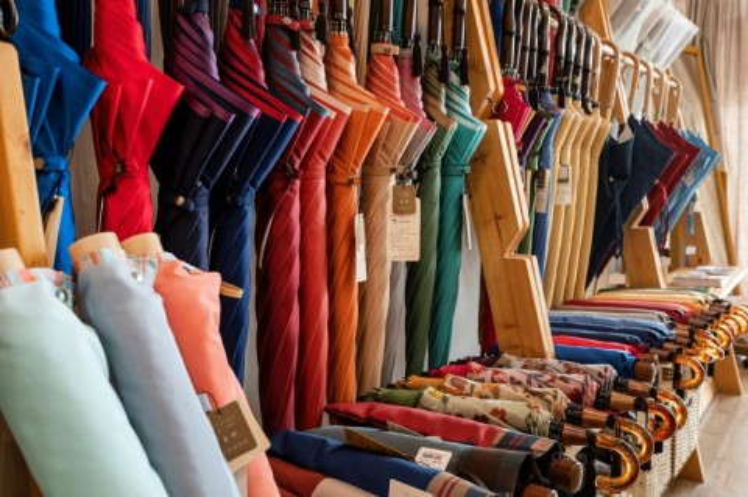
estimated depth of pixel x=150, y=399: 4.3ft
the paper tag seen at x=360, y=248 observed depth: 6.3ft
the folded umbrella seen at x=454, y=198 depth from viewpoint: 7.1ft
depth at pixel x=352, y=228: 6.2ft
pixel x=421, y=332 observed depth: 7.0ft
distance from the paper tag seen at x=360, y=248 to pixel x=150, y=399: 2.2ft
